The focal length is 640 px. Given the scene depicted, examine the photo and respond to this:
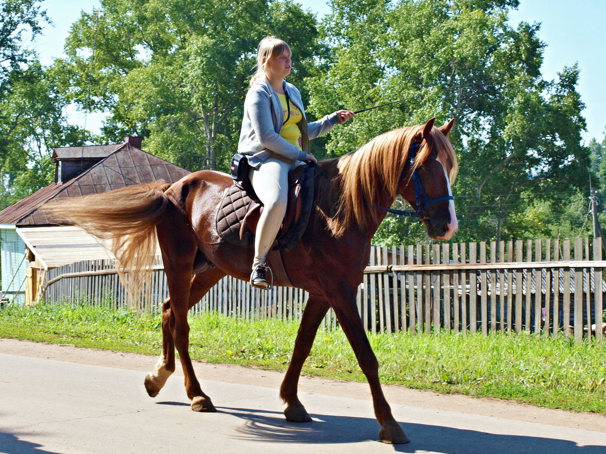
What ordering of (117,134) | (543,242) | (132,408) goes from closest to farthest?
(132,408) → (543,242) → (117,134)

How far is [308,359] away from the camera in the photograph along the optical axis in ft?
28.4

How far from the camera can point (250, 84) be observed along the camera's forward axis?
18.6ft

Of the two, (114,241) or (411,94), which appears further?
(411,94)

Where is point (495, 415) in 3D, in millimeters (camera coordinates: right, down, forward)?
(1642, 1616, 5460)

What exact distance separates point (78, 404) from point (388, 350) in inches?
178

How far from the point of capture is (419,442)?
4.46 m

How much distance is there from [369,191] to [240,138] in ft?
4.82

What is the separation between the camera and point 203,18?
4732cm

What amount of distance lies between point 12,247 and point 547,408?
33.2 metres

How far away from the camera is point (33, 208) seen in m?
27.3

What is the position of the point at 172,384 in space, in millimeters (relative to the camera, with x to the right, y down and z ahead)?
(-1393, 1680, 6801)

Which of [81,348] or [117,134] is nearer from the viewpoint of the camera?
[81,348]

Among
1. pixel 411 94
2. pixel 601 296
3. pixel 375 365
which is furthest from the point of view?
pixel 411 94

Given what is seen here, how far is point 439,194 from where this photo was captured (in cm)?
447

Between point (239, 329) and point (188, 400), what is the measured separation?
537 cm

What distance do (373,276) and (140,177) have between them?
23871mm

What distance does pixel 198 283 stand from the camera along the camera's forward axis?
645cm

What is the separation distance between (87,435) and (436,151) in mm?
3181

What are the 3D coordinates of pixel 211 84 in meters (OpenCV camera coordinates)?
(-6.33, -9.88, 44.13)

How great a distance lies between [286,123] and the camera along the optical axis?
17.8 ft

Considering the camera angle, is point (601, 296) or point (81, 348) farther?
point (81, 348)

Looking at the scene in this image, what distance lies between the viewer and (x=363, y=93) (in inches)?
1588
